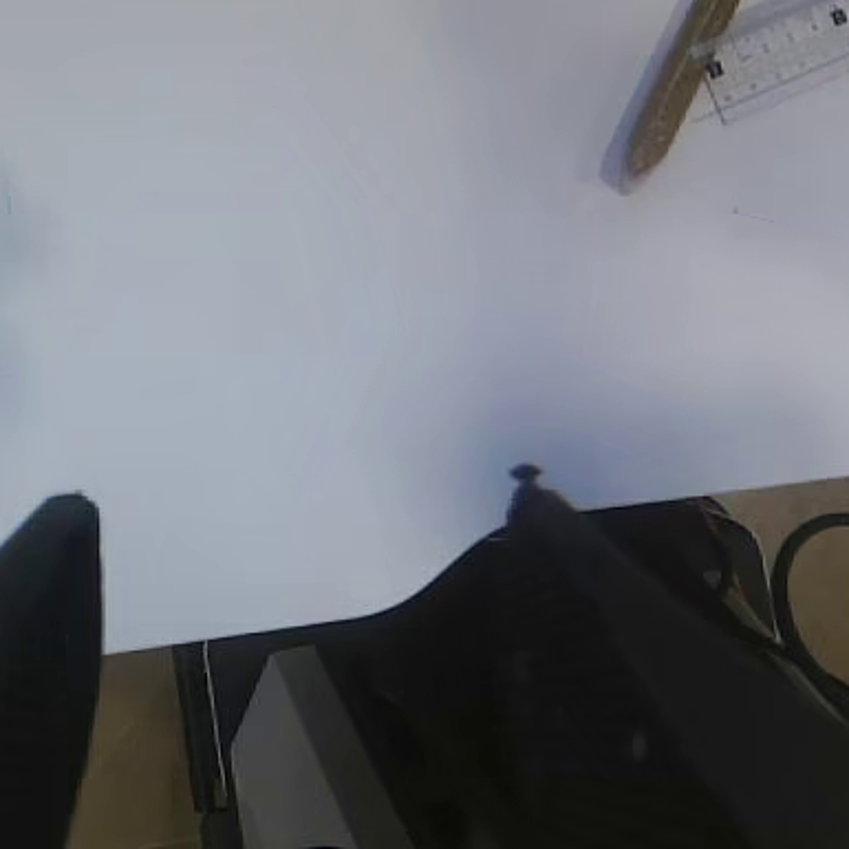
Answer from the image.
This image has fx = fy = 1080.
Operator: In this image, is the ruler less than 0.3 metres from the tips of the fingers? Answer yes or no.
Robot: No.
